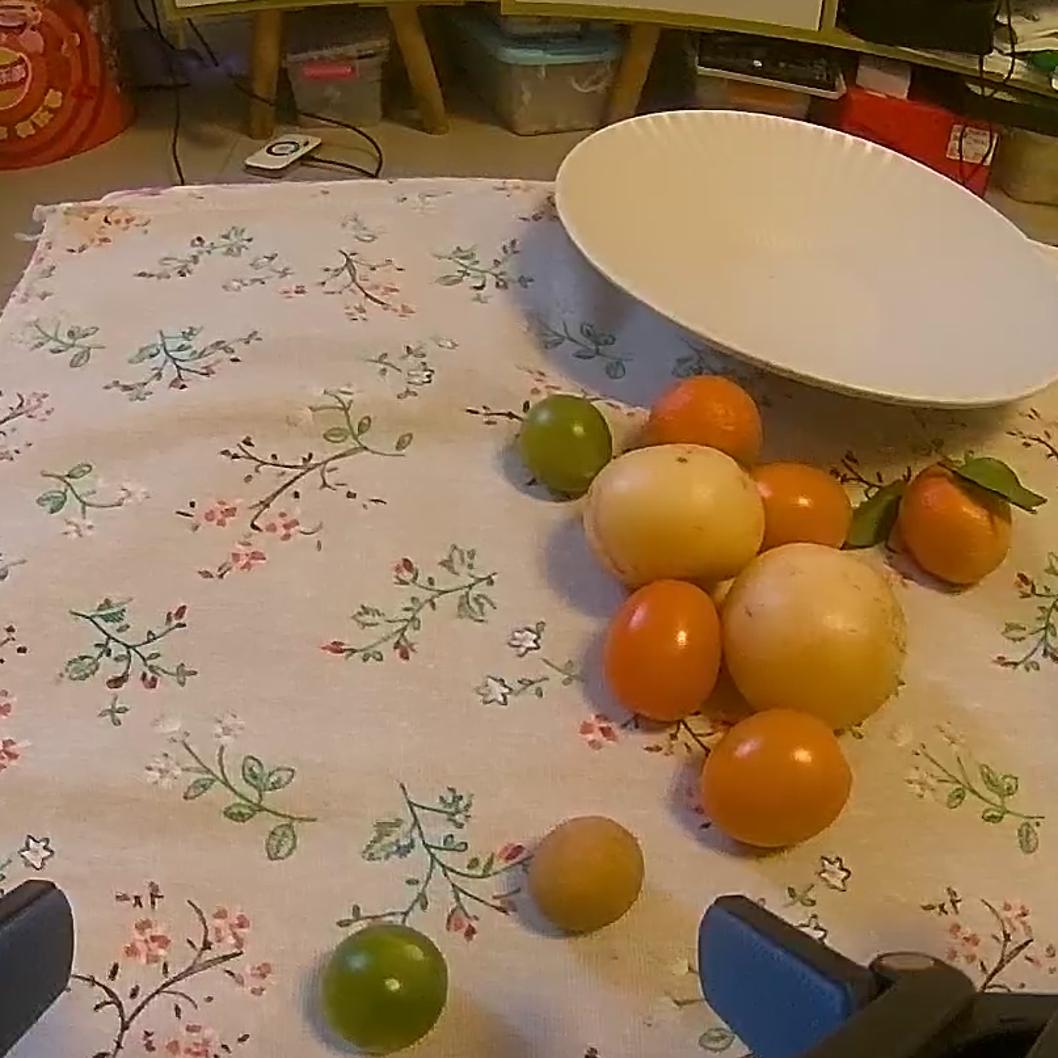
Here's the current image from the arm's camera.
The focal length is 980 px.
Q1. width check, the green fruit @ (383,979) vs 1.3 cm: is it wider
Return a boolean.
A1. True

Q2. Which one is closer up, the wide white plate @ (812,252) or the green fruit @ (383,979)?
A2. The green fruit

